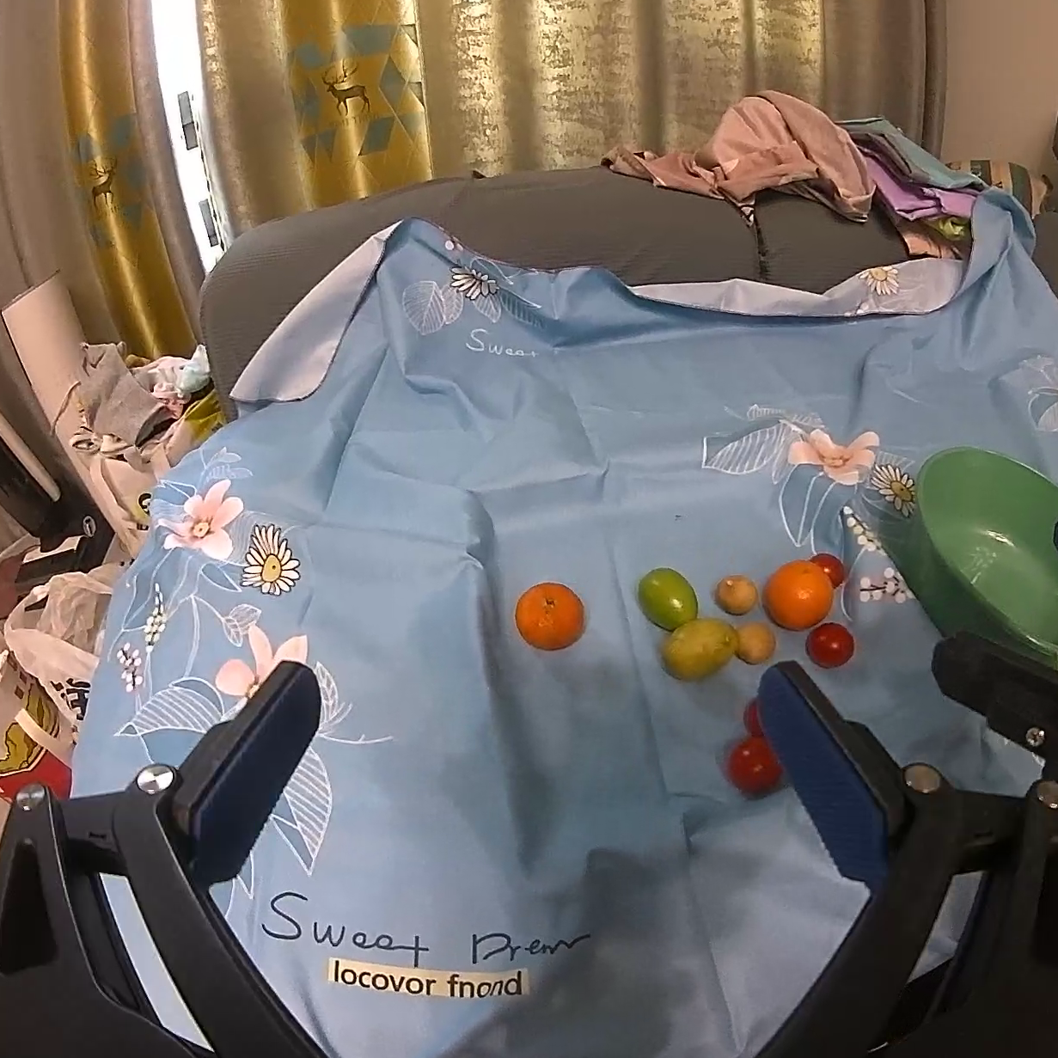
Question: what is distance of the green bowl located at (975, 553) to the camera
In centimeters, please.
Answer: 33.0 centimeters

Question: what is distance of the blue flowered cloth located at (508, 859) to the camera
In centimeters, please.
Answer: 22.0 centimeters

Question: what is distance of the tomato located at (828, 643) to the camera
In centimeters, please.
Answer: 28.5 centimeters

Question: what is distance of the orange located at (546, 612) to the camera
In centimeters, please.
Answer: 30.9 centimeters

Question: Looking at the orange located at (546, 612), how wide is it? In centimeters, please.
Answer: 4.2 centimeters

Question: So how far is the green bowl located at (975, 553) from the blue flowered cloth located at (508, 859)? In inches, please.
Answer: 16.4 inches

